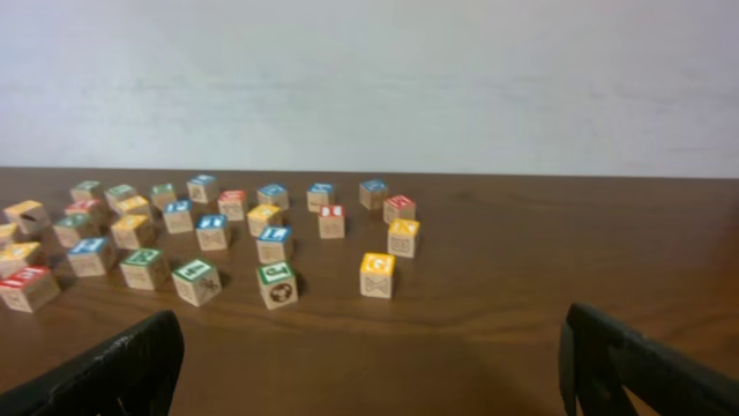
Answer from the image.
The yellow block located at (378, 264) lies to the gripper's right.
Measured from the fingertips, the green block located at (278, 272) is 271 mm away.
From the hand's current position, the green-edged cube located at (196, 277) is to the left.
